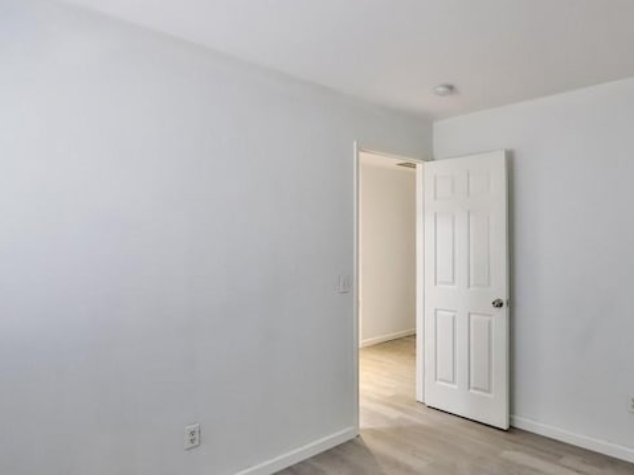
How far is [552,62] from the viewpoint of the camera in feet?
7.92

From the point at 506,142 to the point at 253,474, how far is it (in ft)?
9.22

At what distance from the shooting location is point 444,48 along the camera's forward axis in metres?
2.26

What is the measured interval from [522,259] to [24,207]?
2983 mm

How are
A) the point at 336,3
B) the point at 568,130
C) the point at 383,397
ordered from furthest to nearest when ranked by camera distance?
the point at 383,397 > the point at 568,130 > the point at 336,3

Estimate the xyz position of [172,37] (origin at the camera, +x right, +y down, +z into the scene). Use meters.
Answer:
(-0.72, -1.00, 2.31)

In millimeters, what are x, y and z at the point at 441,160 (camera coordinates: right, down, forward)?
(1011, -621, 3543)

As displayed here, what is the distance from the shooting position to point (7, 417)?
1.88 meters

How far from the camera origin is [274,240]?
8.90 feet

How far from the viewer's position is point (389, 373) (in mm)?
4643

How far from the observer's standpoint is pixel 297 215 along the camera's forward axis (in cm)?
282

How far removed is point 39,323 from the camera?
1.95m

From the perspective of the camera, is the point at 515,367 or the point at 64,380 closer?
the point at 64,380

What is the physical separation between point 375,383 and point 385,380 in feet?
0.46

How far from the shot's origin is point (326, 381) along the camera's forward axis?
2.97 metres

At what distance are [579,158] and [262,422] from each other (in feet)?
8.64

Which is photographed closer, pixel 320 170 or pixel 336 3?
pixel 336 3

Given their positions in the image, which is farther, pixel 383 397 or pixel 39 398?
pixel 383 397

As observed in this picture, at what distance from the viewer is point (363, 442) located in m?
3.04

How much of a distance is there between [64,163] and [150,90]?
0.54 meters

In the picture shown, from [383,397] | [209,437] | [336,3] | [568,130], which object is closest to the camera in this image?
[336,3]

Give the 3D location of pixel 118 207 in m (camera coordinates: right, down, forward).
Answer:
(-0.91, -0.14, 2.15)

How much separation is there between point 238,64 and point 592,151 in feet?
7.53
